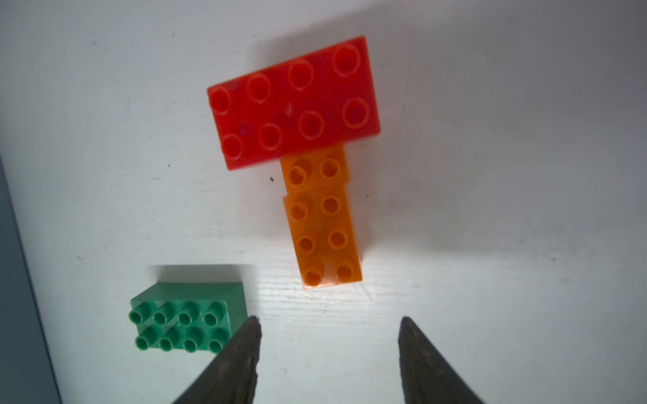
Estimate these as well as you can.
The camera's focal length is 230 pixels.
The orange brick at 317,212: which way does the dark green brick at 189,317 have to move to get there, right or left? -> right
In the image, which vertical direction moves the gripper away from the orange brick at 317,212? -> down
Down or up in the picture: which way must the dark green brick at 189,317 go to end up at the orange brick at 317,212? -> up
